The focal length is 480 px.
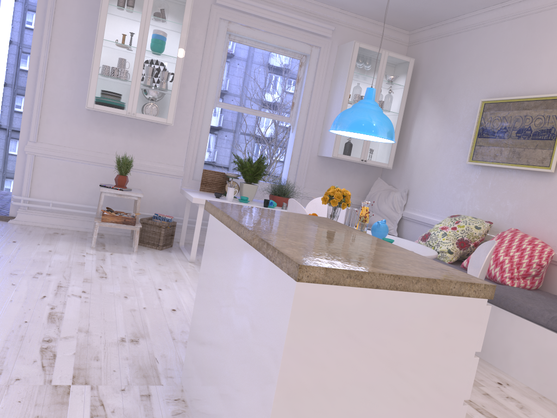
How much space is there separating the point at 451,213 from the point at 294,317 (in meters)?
4.06

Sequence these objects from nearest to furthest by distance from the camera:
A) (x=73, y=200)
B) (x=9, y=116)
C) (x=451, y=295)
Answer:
(x=451, y=295) → (x=73, y=200) → (x=9, y=116)

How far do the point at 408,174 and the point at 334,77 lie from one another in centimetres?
144

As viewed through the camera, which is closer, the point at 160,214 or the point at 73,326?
the point at 73,326

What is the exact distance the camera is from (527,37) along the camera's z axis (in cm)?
432

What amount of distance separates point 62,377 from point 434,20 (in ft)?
16.7

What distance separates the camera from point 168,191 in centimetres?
530

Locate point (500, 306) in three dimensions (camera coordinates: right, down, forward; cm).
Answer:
(150, 66, 326)

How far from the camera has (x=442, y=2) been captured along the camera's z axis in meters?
4.81

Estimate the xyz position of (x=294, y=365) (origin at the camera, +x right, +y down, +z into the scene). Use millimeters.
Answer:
(42, 406, 1252)

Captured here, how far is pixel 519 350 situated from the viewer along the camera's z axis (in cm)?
309

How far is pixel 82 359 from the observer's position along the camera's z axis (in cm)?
228

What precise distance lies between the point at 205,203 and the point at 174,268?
2084 millimetres

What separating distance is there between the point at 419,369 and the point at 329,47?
4.88 metres

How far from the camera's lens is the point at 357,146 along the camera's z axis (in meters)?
5.57

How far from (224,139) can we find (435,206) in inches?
185

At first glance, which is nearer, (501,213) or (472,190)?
(501,213)

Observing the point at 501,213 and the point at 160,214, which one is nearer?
the point at 501,213

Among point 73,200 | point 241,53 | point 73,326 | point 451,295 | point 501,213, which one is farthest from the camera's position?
point 241,53

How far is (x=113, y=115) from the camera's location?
16.4 ft

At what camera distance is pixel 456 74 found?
5.13 m

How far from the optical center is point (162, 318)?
2993 millimetres

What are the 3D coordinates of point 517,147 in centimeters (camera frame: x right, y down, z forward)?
(206, -53, 417)
